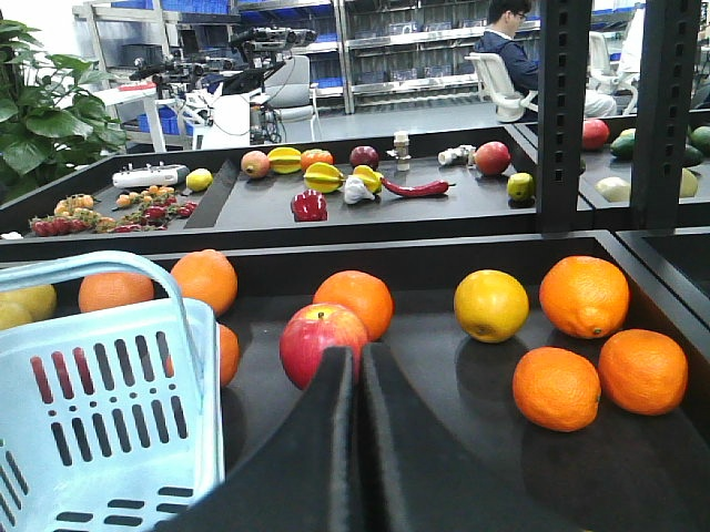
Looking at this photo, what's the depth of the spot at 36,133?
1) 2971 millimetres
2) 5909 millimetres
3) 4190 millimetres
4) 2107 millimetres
4
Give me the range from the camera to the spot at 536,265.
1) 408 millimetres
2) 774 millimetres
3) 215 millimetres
2
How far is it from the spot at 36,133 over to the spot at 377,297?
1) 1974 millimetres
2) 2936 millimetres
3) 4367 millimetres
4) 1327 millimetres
1
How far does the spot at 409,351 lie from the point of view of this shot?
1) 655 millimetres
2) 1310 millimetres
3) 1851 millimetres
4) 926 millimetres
1
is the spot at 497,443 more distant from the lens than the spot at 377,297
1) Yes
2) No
2
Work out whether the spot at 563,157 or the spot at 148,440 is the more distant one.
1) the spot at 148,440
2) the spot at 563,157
2
